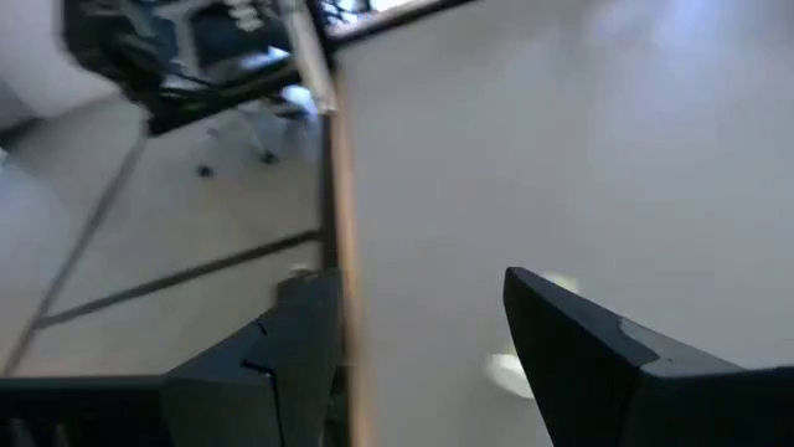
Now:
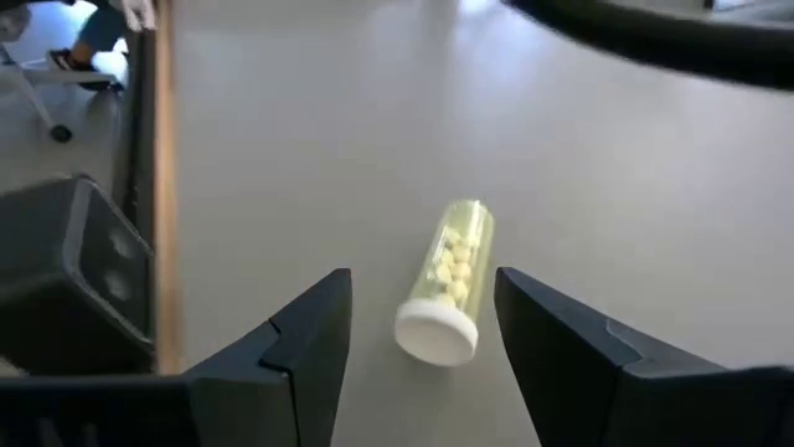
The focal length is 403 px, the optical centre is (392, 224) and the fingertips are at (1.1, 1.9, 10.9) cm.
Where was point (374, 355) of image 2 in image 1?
[476, 391]
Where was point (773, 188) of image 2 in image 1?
out of view
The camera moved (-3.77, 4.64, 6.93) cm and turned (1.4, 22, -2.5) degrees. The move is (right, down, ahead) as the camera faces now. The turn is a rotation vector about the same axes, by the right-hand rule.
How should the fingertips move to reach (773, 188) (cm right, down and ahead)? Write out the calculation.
In image 1: out of view, so can't triangulate
Depth by eye ≈ 20.8 cm
Right of the camera ≈ 20.0 cm
Down from the camera ≈ -1.9 cm
Offset = (right, down, depth) - fingertips = (20.0, -1.9, 20.8) - (1.1, 1.9, 10.9) = (18.9, -3.8, 9.9) cm
Would the fingertips close on that exact spot? no
